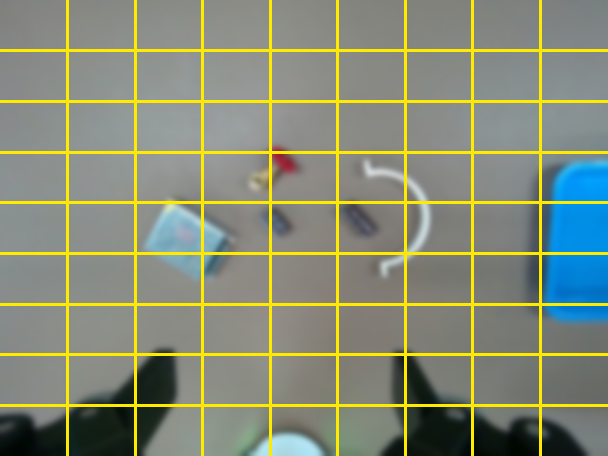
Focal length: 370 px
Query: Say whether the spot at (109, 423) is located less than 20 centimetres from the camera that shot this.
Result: Yes
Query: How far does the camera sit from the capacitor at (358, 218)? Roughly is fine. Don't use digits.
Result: Sixty-one centimetres
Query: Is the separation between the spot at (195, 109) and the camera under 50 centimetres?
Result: No
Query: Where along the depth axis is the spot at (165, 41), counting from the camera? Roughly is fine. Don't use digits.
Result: Sixty centimetres
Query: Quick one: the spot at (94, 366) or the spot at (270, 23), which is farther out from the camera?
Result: The spot at (94, 366)
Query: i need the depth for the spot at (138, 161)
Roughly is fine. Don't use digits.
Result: Sixty-four centimetres
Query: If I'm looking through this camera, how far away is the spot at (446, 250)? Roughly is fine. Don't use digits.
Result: Sixty-four centimetres
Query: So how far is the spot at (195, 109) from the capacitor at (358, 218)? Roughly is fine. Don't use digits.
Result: Thirty-three centimetres
